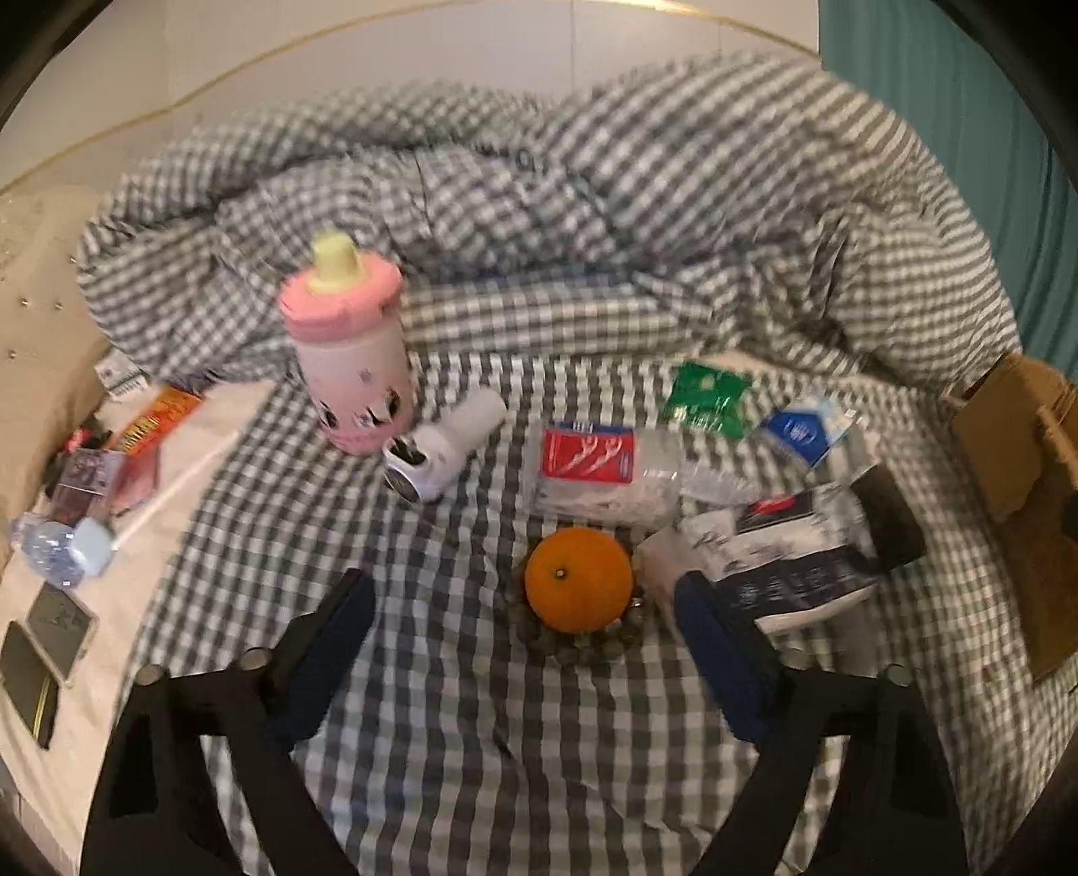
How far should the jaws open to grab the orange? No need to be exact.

5 cm.

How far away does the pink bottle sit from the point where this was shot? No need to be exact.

21 cm.

